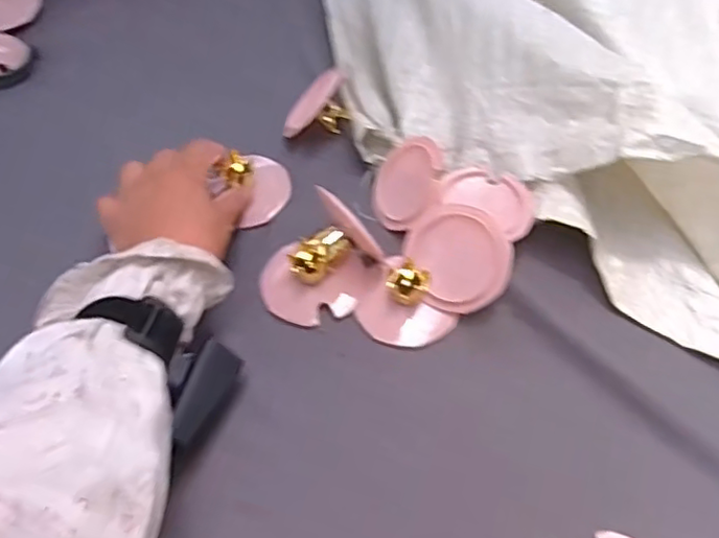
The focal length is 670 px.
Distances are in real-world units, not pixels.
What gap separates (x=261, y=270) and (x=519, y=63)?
0.26 m

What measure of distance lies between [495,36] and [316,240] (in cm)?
22.8

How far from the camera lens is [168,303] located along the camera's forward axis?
394 mm

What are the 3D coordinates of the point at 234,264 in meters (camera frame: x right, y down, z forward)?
(-0.093, -0.003, 0.502)

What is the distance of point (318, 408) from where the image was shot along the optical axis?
0.46 metres

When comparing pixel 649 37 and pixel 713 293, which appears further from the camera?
pixel 649 37

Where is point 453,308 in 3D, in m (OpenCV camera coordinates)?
(0.066, 0.028, 0.470)

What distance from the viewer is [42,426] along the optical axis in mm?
296

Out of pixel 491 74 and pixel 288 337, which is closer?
pixel 288 337

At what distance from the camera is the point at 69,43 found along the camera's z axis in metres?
0.66

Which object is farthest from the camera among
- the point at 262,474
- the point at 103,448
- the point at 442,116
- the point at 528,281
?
the point at 442,116

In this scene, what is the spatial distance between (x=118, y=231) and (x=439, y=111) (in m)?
0.27

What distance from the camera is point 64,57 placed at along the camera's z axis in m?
0.65

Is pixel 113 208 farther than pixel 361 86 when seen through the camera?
No

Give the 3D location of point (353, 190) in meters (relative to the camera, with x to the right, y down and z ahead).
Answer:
(-0.004, -0.065, 0.551)

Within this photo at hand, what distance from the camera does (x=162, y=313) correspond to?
386 mm

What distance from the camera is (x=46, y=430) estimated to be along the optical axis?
11.64 inches

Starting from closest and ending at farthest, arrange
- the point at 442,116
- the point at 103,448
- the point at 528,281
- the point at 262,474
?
the point at 103,448, the point at 262,474, the point at 528,281, the point at 442,116

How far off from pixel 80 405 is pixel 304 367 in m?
0.18

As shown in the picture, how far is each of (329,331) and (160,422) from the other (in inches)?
6.07

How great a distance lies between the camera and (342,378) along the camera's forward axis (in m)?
0.47

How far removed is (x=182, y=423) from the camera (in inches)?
15.41

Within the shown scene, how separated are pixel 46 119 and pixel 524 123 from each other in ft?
1.42
